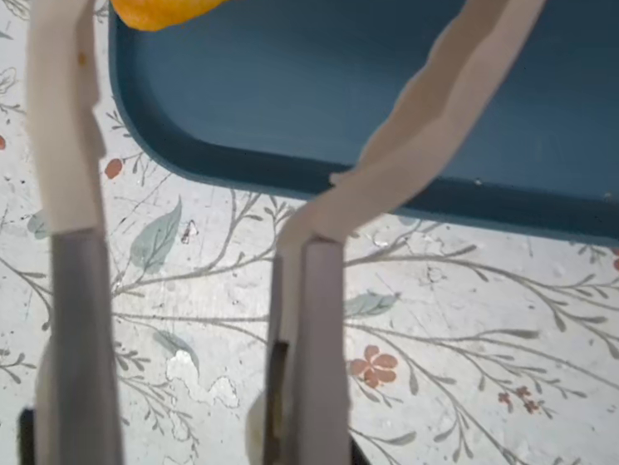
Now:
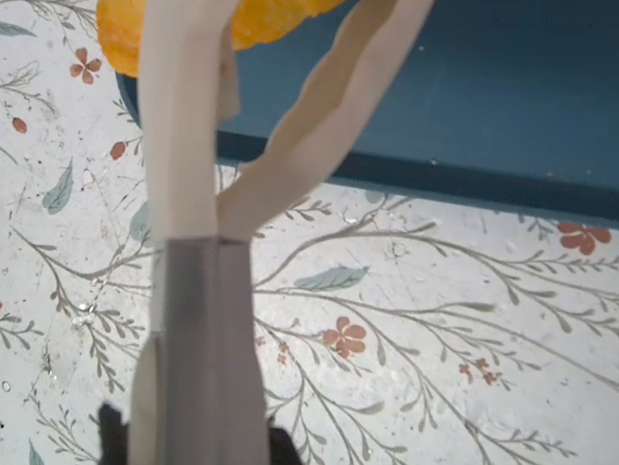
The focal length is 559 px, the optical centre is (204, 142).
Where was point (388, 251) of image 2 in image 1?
[423, 276]
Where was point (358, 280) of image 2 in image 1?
[389, 307]
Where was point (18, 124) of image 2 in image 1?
out of view
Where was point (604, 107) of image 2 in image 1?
out of view
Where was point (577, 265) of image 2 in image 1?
out of view
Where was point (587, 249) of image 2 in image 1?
out of view
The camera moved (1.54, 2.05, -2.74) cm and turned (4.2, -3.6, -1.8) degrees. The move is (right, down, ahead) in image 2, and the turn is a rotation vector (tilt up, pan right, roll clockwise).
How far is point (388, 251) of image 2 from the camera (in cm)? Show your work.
Same point in image 1: (423, 276)
Lens distortion: small, but non-square pixels can throw off triangulation
Depth ≈ 20.6 cm
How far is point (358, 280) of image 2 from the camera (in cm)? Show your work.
Same point in image 1: (389, 307)
Lens distortion: small, but non-square pixels can throw off triangulation
Depth ≈ 21.1 cm
